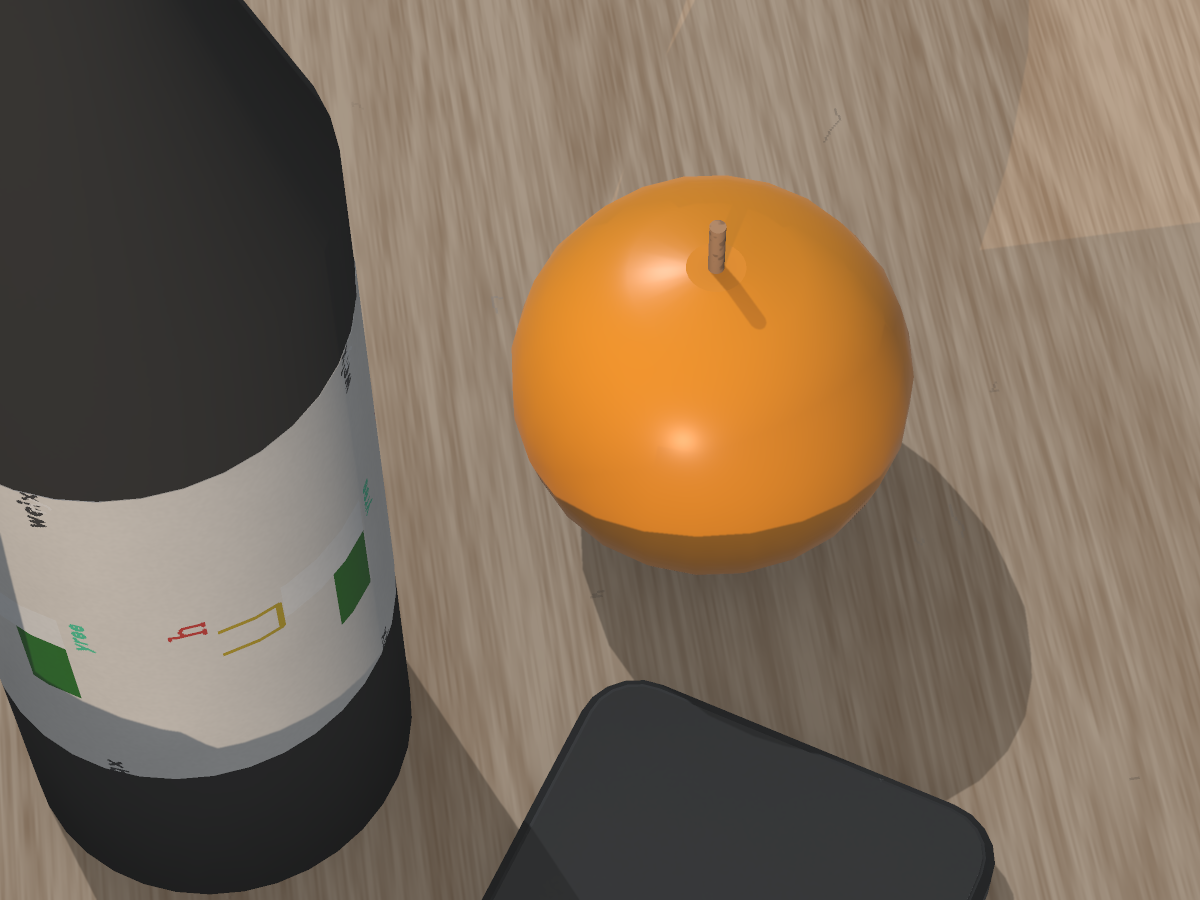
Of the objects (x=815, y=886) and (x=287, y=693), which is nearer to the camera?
(x=287, y=693)

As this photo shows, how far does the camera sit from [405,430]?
0.500 metres

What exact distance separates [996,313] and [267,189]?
0.204 m

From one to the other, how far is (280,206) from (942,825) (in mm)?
165

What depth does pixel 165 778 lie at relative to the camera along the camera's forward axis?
42.1cm

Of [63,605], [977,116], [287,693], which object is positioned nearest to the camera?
[63,605]

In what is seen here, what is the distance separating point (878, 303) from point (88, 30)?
0.175 m

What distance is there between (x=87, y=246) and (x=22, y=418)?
0.027 metres

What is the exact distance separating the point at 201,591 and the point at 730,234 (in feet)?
0.366

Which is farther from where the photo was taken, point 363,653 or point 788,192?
point 788,192

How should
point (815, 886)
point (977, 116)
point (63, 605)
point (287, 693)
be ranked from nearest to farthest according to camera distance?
point (63, 605) < point (287, 693) < point (815, 886) < point (977, 116)

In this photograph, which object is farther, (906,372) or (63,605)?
(906,372)

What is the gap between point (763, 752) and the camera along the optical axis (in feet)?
1.502

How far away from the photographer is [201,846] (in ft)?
1.444

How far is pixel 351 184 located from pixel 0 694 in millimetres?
114

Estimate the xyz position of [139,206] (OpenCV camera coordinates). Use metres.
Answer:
(-0.050, -0.027, 0.325)

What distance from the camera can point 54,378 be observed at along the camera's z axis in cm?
33.7

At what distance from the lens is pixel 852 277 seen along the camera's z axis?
45.2 centimetres

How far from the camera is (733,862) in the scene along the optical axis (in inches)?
17.63

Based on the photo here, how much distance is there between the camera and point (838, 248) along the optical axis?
1.489ft

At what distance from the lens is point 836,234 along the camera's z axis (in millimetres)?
458

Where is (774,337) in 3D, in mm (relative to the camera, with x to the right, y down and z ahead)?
(26, -17, 441)

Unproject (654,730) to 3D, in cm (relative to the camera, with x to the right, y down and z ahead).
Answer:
(0.8, 4.3, 46.0)
